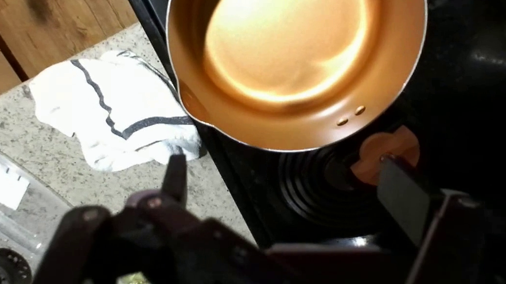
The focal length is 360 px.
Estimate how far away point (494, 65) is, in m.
0.435
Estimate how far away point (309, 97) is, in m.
0.471
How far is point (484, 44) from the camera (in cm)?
42.6
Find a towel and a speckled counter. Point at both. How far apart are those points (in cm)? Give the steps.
Towel: pixel (135, 102), depth ≈ 51.5 cm
Speckled counter: pixel (57, 154), depth ≈ 61.3 cm
Offset in the image plane ≈ 17.6 cm
Depth offset = 61.3 - 51.5 = 9.8 cm
Total distance = sqrt(offset in the image plane^2 + depth offset^2) = sqrt(17.6^2 + 9.8^2) = 20.1 cm
